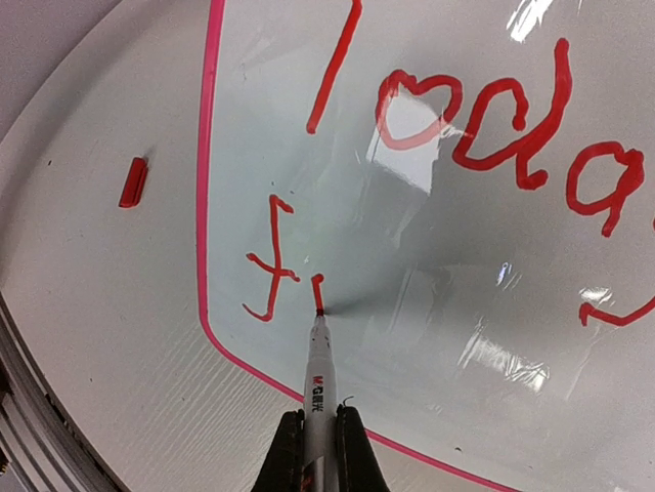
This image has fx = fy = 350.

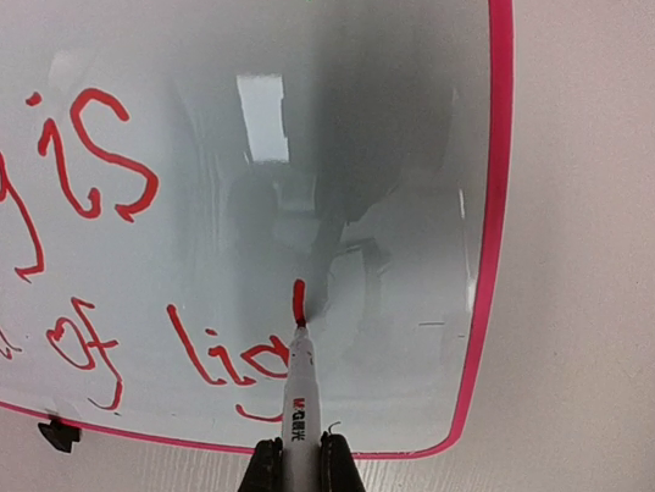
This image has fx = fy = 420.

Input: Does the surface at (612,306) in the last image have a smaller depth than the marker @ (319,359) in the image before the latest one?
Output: No.
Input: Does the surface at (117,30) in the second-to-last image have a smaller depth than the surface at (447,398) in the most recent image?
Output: No.
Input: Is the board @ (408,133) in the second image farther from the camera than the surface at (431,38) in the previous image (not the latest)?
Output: Yes.
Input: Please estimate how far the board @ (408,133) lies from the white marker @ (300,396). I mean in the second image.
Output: 7.8 cm.
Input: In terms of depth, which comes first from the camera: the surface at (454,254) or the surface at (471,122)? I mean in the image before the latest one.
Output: The surface at (471,122).
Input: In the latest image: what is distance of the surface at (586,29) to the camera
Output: 26.3 cm.
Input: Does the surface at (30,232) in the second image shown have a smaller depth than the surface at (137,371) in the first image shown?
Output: Yes.
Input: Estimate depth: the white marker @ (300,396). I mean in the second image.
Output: 10.9 cm.
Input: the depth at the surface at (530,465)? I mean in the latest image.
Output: 21.9 cm.
